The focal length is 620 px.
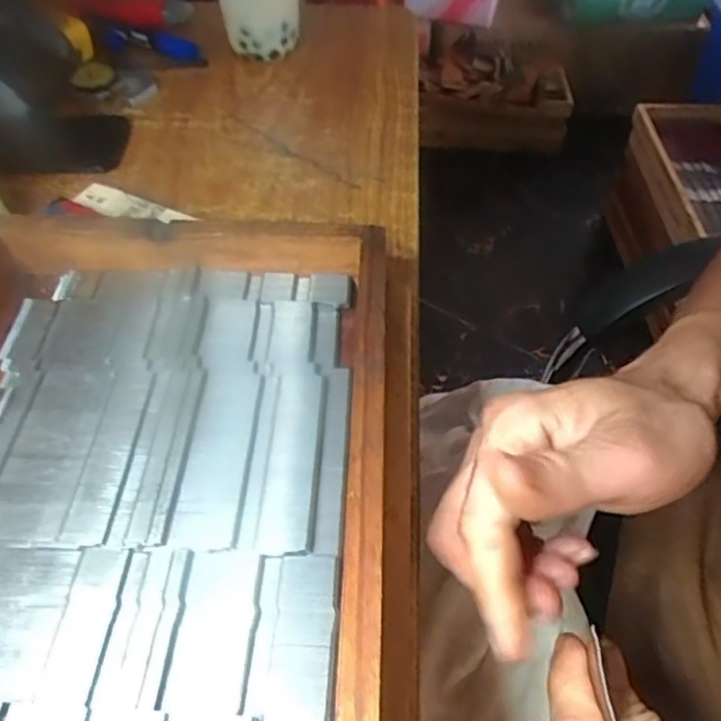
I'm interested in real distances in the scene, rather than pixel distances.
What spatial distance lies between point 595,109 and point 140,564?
204.2 centimetres

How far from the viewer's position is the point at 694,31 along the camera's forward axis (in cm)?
179.2

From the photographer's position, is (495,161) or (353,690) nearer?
(353,690)

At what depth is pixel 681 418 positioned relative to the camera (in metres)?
0.231

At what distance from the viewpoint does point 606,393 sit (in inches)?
9.23

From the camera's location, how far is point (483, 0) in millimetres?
1663

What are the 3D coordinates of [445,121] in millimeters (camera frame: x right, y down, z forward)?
(222, -626, 1633)

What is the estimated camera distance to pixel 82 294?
30.2 cm

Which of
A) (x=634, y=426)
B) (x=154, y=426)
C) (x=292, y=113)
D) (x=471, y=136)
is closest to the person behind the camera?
(x=634, y=426)

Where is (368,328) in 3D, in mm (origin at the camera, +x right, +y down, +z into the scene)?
(3, -13, 253)

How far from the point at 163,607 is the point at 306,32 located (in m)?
0.505

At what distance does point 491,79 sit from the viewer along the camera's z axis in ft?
5.315

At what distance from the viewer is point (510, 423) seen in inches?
9.25

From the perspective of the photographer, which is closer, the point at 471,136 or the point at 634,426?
the point at 634,426

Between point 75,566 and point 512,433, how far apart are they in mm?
162

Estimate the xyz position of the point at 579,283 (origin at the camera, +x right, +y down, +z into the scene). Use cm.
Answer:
(53.6, -19.0, 152.5)

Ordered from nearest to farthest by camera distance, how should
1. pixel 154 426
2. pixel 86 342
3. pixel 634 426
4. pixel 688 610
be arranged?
pixel 634 426
pixel 154 426
pixel 86 342
pixel 688 610

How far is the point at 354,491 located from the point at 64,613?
0.103 meters

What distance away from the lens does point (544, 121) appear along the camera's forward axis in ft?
5.718

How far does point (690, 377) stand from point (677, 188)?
1.127 metres

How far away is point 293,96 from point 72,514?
382 millimetres

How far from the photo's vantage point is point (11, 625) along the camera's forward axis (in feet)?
0.666

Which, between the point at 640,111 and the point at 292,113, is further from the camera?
the point at 640,111
